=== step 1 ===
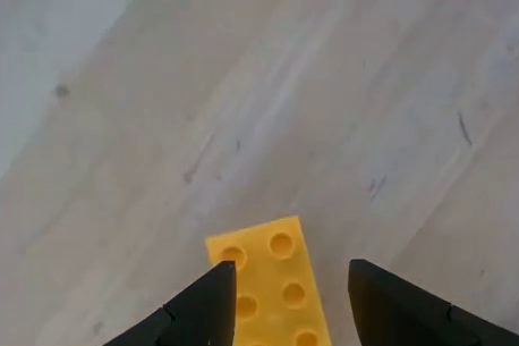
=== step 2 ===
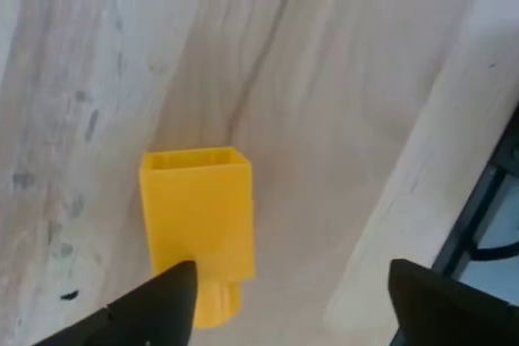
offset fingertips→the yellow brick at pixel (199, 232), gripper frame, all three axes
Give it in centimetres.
Should be 2.6 cm left, 1.3 cm up and 0.0 cm back.
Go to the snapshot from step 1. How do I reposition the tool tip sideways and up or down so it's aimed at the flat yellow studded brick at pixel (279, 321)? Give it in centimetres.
Go 0.3 cm left and 1.8 cm down.
